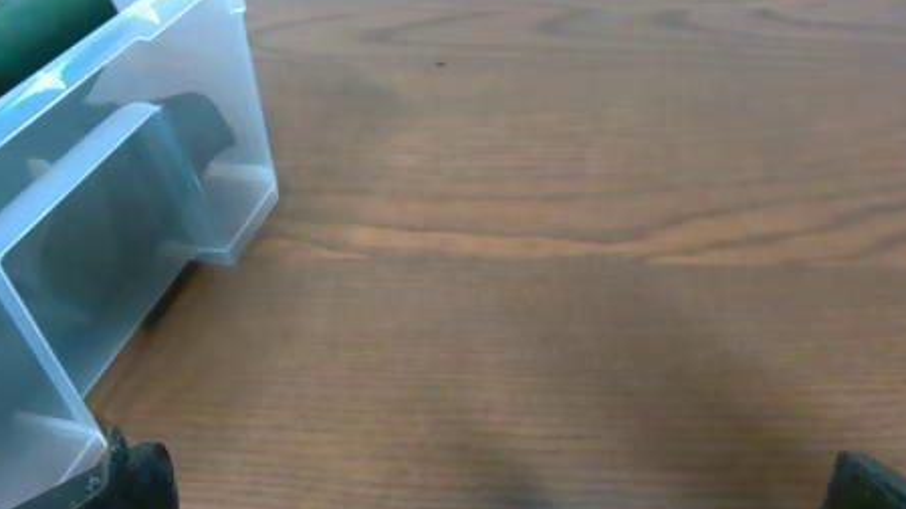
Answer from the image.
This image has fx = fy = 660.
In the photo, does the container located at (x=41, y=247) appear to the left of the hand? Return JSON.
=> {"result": true}
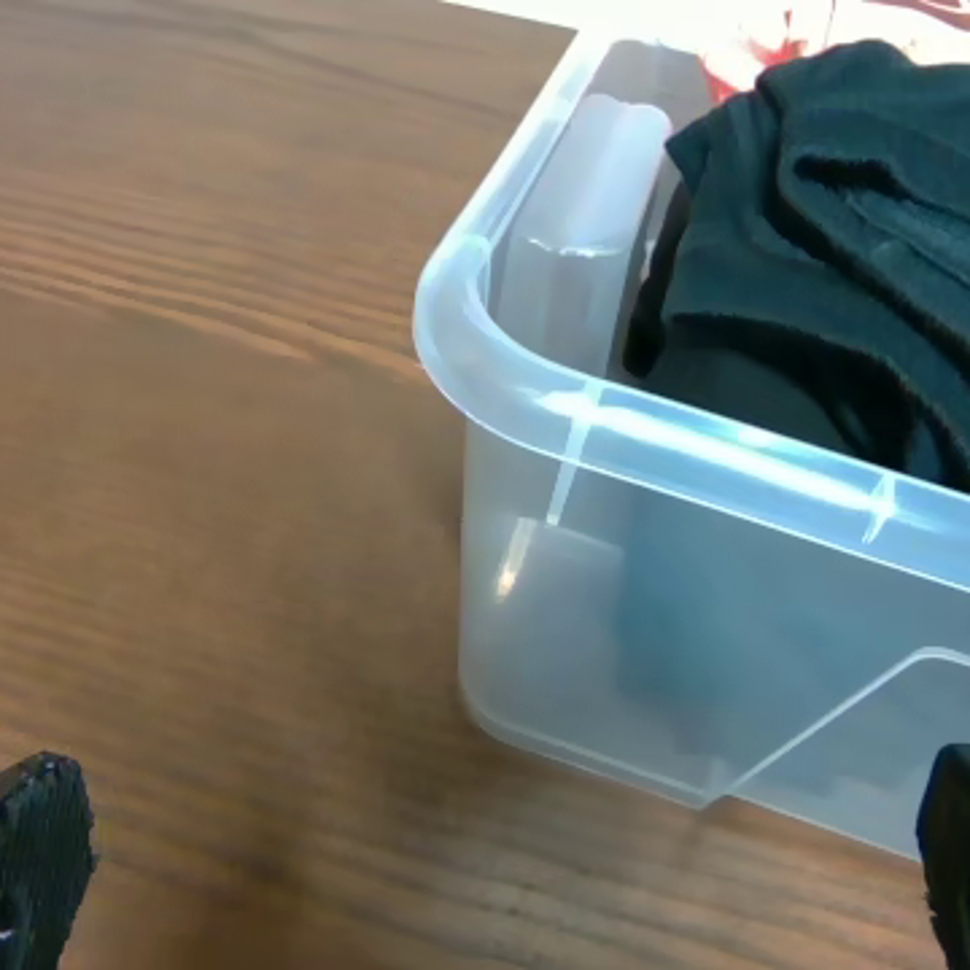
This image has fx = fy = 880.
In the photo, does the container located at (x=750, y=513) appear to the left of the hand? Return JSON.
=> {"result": false}
